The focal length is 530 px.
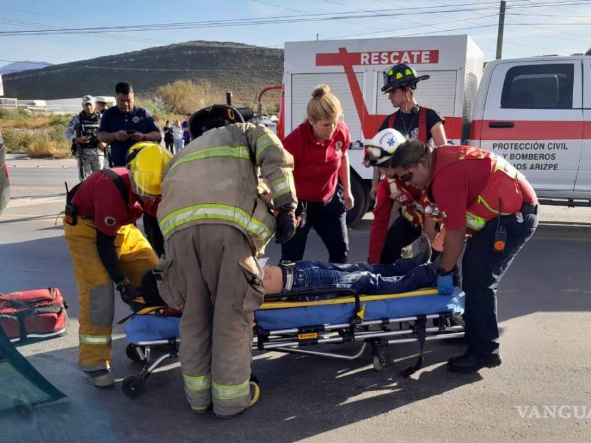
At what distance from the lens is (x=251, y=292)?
9.32ft

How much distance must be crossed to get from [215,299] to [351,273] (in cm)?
116

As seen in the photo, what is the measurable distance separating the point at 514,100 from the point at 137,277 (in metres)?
5.12

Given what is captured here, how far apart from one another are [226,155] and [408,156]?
115 cm

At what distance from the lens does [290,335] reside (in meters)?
3.21

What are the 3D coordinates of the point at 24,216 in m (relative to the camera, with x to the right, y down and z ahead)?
(-4.40, -0.08, 8.67)

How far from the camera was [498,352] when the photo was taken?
11.1 ft

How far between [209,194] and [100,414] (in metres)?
1.41

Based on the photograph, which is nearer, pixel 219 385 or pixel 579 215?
pixel 219 385

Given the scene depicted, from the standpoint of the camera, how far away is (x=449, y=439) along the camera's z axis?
2682mm

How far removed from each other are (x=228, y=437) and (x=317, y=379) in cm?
81

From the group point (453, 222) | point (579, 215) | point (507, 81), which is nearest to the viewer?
point (453, 222)

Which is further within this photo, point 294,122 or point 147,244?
point 294,122

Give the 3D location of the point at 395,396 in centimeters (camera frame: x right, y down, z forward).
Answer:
(59, 103, 314)

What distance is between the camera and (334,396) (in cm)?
315

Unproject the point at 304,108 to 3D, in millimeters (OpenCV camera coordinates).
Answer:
(128, -1565, 7339)

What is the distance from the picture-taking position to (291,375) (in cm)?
343

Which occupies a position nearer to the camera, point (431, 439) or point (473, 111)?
point (431, 439)

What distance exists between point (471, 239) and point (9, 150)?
25.7m

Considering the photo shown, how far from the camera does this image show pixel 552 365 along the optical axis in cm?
346

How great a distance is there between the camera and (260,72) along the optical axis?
77.4 metres

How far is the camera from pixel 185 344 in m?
2.92

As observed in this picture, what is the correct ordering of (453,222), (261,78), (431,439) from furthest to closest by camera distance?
(261,78) > (453,222) > (431,439)
